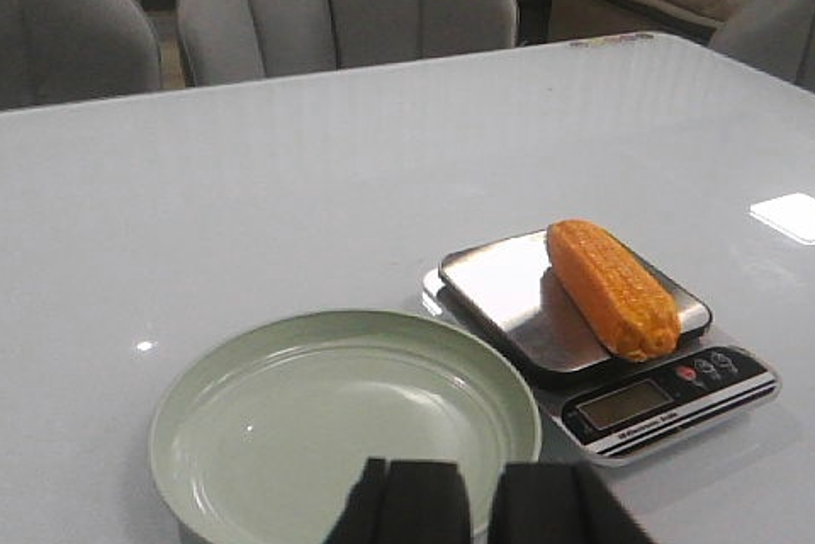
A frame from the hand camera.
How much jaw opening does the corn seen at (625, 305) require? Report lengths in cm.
~4.5 centimetres

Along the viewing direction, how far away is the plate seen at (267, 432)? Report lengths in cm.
~44.9 centimetres

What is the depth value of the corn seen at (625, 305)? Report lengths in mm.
~458 millimetres

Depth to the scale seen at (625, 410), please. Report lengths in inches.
~18.2 inches

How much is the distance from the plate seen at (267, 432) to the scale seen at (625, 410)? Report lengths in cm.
~19.6 centimetres

